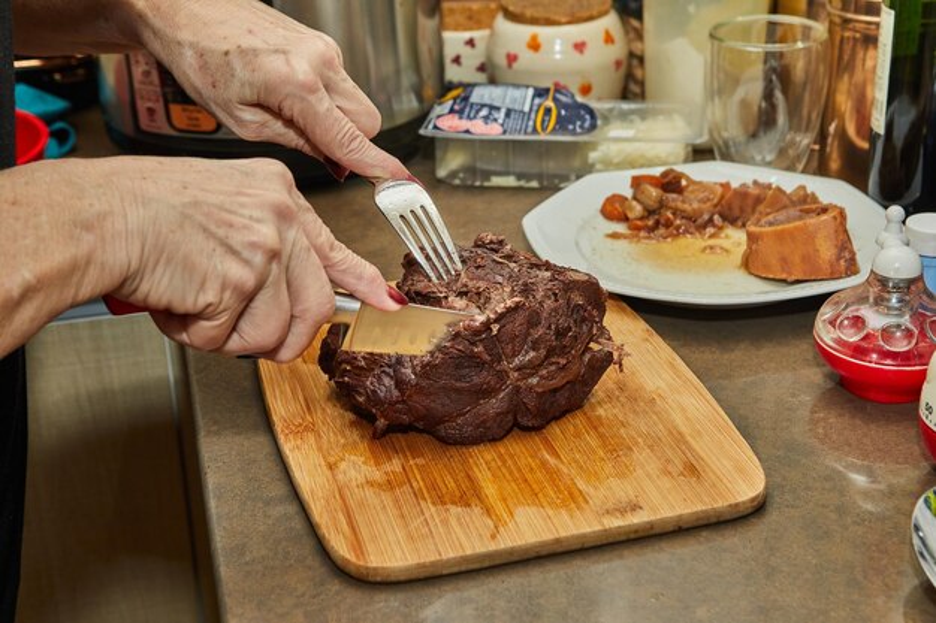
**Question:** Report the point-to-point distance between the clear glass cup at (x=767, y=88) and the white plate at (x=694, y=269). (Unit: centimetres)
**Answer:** 20.3

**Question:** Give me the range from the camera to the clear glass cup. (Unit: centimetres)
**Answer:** 136.4

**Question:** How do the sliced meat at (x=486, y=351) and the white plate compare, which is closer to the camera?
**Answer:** sliced meat

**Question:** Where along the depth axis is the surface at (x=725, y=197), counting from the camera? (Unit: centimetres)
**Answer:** 130.5

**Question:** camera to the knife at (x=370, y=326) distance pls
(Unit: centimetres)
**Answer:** 101.5

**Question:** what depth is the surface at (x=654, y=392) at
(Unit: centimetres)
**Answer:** 108.3

